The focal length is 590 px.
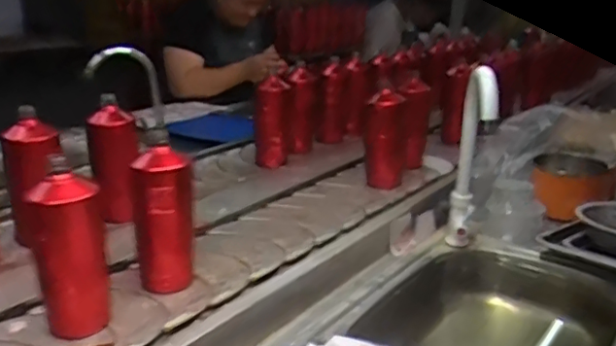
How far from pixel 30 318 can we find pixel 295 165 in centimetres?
64.0

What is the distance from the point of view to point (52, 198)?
63.9 centimetres

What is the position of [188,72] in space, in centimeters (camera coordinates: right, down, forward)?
(-37.3, -31.5, 184.5)

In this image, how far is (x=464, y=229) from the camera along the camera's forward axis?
37.62 inches

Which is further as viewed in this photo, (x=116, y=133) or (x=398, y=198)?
(x=398, y=198)

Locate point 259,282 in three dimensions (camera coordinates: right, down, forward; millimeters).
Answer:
(-66, 150, 806)

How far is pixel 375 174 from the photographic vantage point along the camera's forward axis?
3.711 ft

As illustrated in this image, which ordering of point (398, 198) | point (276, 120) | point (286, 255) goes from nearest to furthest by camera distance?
point (286, 255) → point (398, 198) → point (276, 120)

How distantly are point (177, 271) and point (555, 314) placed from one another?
0.557 meters

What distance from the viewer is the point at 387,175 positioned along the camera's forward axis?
1117 mm

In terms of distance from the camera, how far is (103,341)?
2.281ft

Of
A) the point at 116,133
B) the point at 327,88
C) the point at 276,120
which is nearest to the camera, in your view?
the point at 116,133

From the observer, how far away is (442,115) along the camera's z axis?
4.045ft

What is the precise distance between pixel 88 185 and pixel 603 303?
2.423 feet

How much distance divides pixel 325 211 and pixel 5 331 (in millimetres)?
524

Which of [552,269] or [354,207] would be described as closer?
[552,269]

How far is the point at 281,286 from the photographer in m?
0.833

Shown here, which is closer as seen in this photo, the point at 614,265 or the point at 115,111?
the point at 614,265

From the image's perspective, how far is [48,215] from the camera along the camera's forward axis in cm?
64.3

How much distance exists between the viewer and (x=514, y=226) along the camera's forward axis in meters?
1.006

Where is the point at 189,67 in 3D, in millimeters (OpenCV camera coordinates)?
(-369, -329, 1839)

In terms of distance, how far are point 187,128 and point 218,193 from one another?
594 mm

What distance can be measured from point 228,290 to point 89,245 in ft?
0.628
